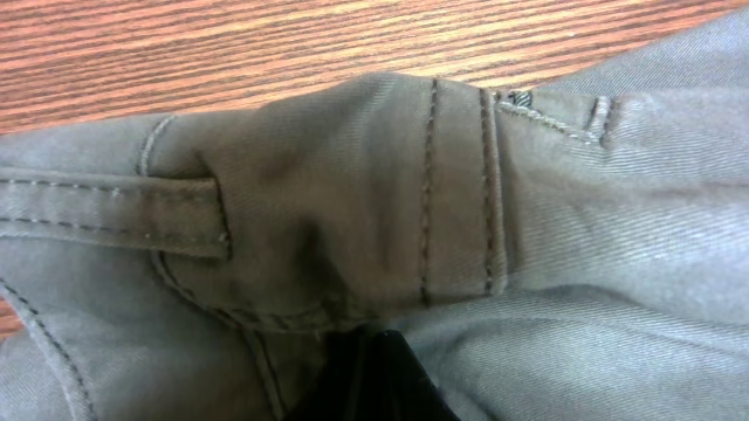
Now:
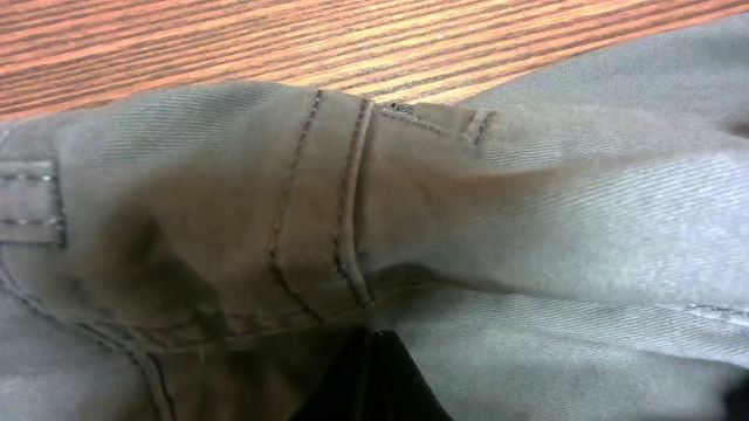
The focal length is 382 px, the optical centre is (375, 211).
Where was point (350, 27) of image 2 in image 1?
[480, 19]
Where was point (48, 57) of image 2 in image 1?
[188, 32]
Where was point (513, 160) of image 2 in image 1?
[644, 167]
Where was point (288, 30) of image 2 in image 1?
[418, 19]
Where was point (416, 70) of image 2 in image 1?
[543, 67]
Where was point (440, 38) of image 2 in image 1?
[570, 35]
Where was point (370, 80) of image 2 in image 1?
[497, 73]
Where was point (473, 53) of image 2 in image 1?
[602, 53]
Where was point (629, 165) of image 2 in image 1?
out of view
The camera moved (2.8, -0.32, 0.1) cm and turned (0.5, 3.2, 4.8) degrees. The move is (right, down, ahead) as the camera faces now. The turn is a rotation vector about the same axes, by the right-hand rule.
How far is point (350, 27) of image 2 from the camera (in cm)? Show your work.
Match in image 1: (480, 19)
Lens distortion: small
Without the rotation = (480, 19) rotated by (-0.5, -3.2, -4.8) degrees = (441, 18)
Disparity in x = 441 − 350 = 91 px
Pixels from centre = 441 − 375 = 66 px
Depth = (focal length × move right − pixels from centre × move ahead) ÷ disparity = (382 × 2.8 − 66 × 0.1) ÷ 91 = (1069.6 − 6.6) ÷ 91 = 1063 ÷ 91 = 11.7 cm
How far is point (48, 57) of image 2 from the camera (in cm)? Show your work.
Match in image 1: (188, 32)
Lens distortion: small
Without the rotation = (188, 32) rotated by (-0.5, -3.2, -4.8) degrees = (147, 48)
Disparity in x = 147 − 48 = 99 px
Pixels from centre = 147 − 375 = -228 px
Depth = (focal length × move right − pixels from centre × move ahead) ÷ disparity = (382 × 2.8 − (-228) × 0.1) ÷ 99 = (1069.6 − (-22.8)) ÷ 99 = 1092.4 ÷ 99 = 11.0 cm
